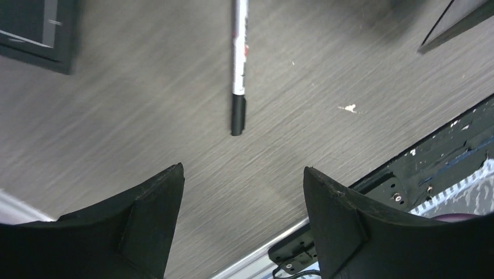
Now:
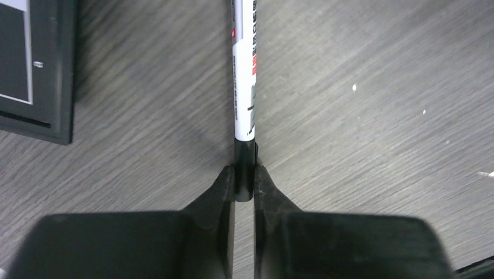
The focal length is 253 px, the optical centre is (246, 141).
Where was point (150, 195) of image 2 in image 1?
[123, 123]
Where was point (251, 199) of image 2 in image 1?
on the gripper
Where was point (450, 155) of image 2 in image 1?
[317, 94]
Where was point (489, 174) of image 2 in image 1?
[345, 108]
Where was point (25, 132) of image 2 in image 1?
[47, 65]
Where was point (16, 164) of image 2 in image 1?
[29, 99]
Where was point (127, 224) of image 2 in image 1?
on the gripper
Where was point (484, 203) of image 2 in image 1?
[348, 131]
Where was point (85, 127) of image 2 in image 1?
[80, 71]
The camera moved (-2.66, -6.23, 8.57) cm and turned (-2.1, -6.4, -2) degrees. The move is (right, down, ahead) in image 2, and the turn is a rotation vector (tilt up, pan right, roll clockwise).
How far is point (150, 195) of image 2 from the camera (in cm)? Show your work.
Match in image 1: (123, 123)
Lens distortion: small
Without the rotation = (123, 123) rotated by (2.1, 6.4, 2) degrees = (157, 111)
Shift in y = 111 - 195 = -84 px
Pixels from centre = 111 - 141 = -30 px
Depth = (focal length * move down - pixels from centre * move ahead) / shift = (253 * (-6.23) - (-30) * 8.57) / (-84) = (-1576.19 - (-257.1)) / (-84) = -1319.09 / (-84) = 15.7 cm
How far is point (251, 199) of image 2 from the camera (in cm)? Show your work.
Match in image 1: it moves with the camera, so can't triangulate
Estimated depth ≈ 9.2 cm
